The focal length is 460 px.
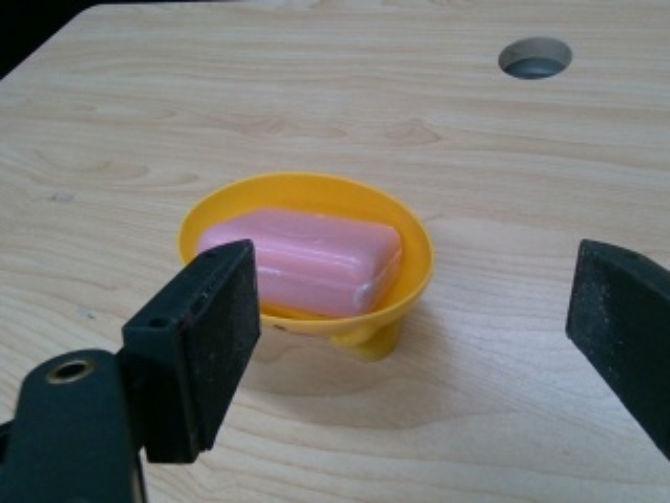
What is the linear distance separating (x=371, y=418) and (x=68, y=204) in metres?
0.292

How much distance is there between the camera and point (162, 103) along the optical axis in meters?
0.408

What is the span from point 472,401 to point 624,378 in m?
0.125

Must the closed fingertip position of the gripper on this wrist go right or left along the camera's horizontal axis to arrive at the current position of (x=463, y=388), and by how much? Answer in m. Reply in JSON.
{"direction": "right", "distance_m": 0.039}

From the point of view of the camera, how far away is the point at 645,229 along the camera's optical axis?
0.705 feet

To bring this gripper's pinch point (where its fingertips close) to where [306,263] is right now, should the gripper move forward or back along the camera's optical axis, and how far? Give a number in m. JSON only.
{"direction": "forward", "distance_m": 0.064}

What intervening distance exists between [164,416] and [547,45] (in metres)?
0.353

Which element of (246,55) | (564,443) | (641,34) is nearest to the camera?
(564,443)

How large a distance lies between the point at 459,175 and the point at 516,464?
0.529ft

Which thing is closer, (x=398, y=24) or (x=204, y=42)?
(x=398, y=24)

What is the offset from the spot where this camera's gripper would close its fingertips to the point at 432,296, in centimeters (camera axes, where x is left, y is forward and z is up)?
(-3.1, 11.8, -1.7)

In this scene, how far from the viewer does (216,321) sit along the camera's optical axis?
0.266 feet

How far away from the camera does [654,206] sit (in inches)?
8.70

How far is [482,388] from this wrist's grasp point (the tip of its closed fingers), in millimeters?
112

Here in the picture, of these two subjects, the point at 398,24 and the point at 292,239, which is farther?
the point at 398,24

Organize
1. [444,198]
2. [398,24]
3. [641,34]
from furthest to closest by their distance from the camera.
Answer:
[398,24]
[641,34]
[444,198]

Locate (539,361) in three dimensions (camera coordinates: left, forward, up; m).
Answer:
(-0.091, 0.196, -0.049)

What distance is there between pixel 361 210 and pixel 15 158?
1.192 feet

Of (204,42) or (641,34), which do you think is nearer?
(641,34)

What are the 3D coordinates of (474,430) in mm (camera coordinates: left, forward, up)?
(-59, 188, -76)

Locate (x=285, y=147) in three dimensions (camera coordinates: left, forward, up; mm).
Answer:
(34, 329, 74)

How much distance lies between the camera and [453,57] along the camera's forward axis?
13.17 inches

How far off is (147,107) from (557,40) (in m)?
0.339

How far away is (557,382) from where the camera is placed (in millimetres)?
189

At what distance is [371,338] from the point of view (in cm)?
20.8

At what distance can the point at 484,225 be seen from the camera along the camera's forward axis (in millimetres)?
244

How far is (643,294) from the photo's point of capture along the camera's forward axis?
0.073m
